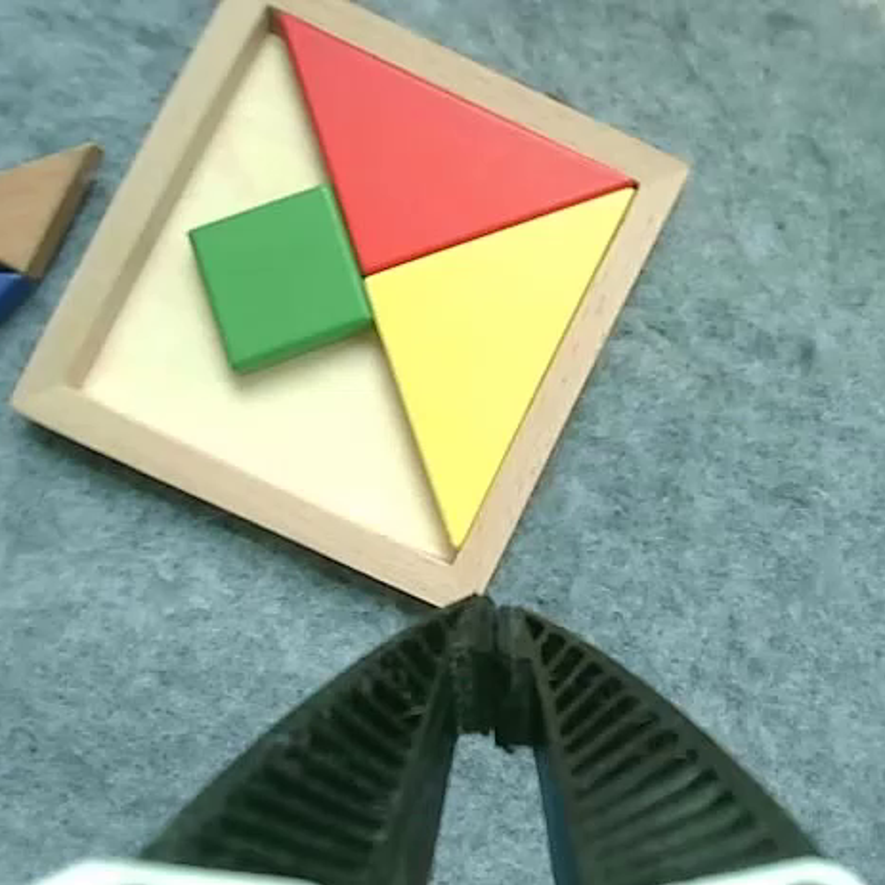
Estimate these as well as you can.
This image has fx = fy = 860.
(1) If the arm must approach the green square from the side without crossing over the orange triangle at <12, 215> in the image, should it come from the right or left?
Solution: right
(2) Along the camera's left-right direction, which way would the green square have to move to get farther from the red triangle at <432, 172>: right or left?
Solution: left
(3) If this image were projected onto a thin translucent screen, which side of the red triangle at <432, 172> would the orange triangle at <12, 215> seem to be on, left or right, to someone standing behind the screen?
Solution: right
